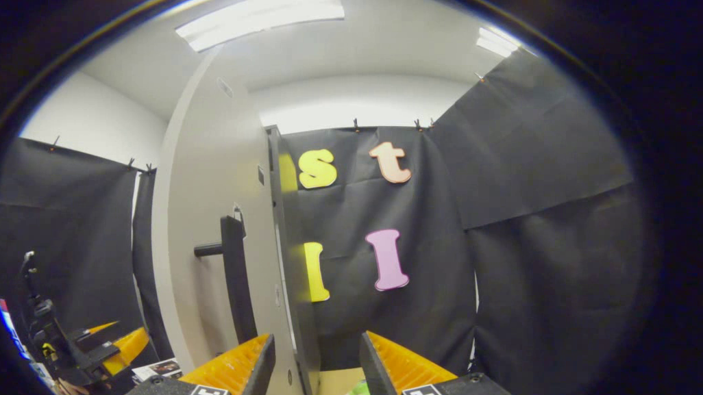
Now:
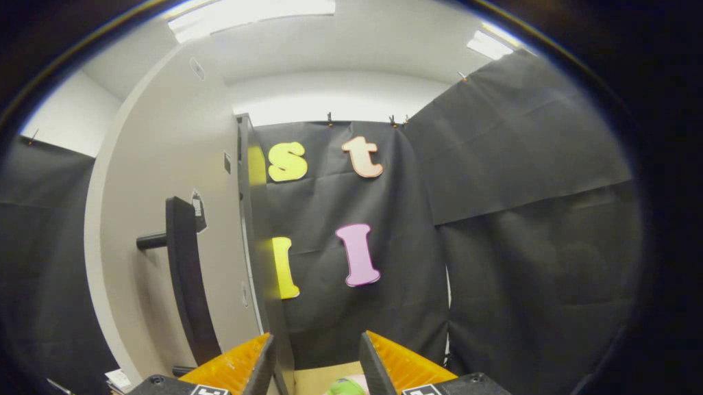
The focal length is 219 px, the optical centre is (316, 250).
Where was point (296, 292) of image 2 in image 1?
[326, 296]
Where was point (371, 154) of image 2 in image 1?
[399, 159]
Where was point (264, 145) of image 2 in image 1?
[294, 153]
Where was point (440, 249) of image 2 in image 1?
[468, 254]
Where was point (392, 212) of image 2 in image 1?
[422, 217]
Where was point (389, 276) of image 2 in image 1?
[418, 280]
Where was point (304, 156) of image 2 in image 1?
[333, 163]
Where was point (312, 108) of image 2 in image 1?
[338, 114]
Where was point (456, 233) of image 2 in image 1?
[485, 237]
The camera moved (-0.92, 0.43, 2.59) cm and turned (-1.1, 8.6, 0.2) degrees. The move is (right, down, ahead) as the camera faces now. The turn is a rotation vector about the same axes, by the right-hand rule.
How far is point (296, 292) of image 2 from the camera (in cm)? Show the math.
Match in image 1: (326, 296)
Lens distortion: small
Corrected for the turn = (326, 296) rotated by (1.1, -8.6, -0.2) degrees = (293, 292)
Disparity in x = 293 - 296 = -3 px, too small to triangulate
Depth ≈ 93.8 cm
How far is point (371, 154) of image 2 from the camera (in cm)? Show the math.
Match in image 1: (399, 159)
Lens distortion: too large to triangulate
Depth ≈ 95.4 cm
